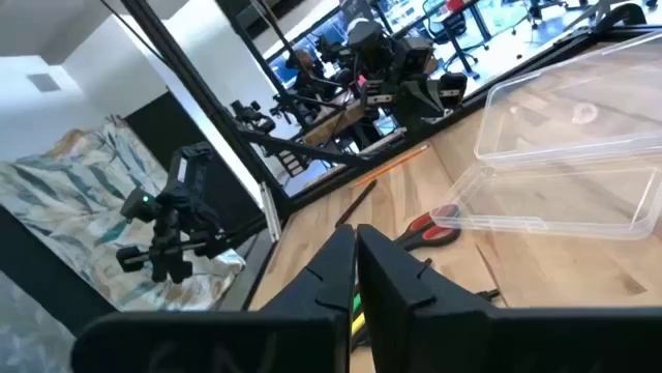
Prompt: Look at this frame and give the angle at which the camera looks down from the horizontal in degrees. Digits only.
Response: 17

